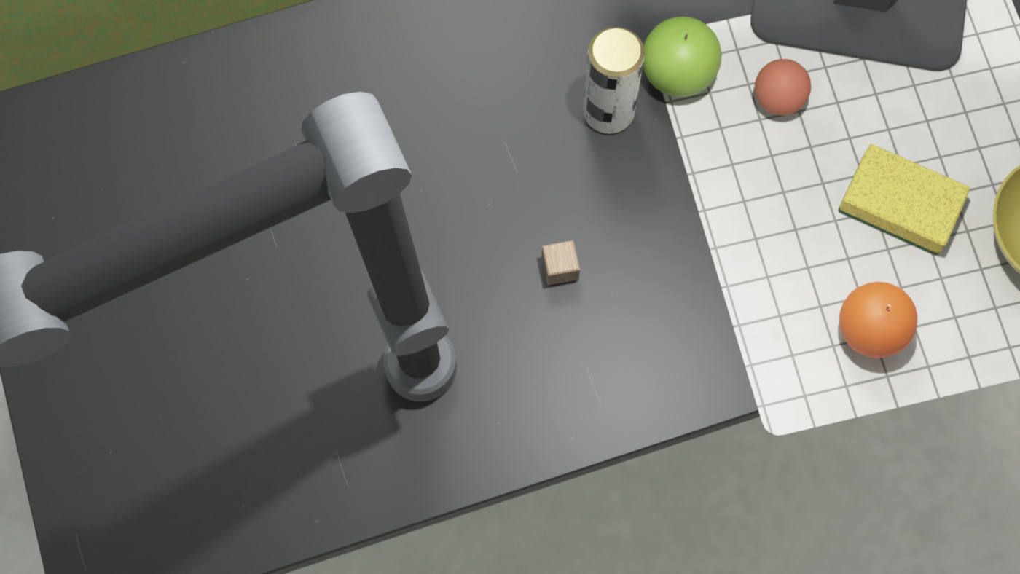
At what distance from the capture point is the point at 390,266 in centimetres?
105.8

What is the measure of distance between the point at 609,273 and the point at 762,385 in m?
0.185

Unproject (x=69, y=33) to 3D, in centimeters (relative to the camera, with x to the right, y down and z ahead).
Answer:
(-52.2, -30.1, 170.7)

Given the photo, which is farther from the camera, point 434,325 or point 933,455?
point 933,455

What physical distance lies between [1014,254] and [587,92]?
450mm

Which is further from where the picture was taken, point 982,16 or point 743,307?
point 982,16

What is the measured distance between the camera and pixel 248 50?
151.1 cm

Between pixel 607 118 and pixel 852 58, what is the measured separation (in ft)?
0.909

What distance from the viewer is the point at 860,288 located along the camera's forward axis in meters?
1.366

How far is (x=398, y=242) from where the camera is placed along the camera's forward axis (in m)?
1.023

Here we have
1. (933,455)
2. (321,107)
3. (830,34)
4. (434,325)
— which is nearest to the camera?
(321,107)

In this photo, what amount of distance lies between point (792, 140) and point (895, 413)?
0.854 metres

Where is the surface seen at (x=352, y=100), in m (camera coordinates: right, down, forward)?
(-0.098, -0.116, 0.894)

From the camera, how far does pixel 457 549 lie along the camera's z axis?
2134 mm

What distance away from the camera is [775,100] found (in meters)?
1.440

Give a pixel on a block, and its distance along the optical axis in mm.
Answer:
(560,262), 1398 mm

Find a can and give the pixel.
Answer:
(613,79)

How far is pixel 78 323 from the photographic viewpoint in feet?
4.644

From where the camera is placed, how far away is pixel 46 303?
0.909 meters
